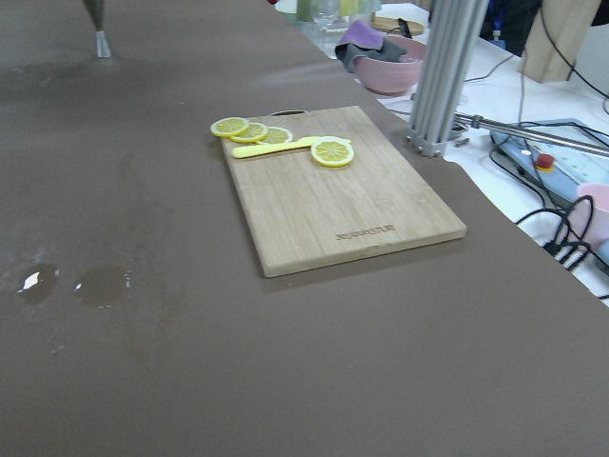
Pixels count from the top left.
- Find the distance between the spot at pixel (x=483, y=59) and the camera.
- Roughly 129.0 cm.
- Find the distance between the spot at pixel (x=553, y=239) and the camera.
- Roughly 60.5 cm.
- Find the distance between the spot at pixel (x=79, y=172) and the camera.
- Roughly 58.9 cm.
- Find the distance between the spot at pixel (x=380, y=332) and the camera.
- Roughly 41.0 cm.
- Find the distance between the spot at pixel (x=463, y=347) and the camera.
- Roughly 40.1 cm.
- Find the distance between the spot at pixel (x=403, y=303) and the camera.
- Roughly 43.8 cm.
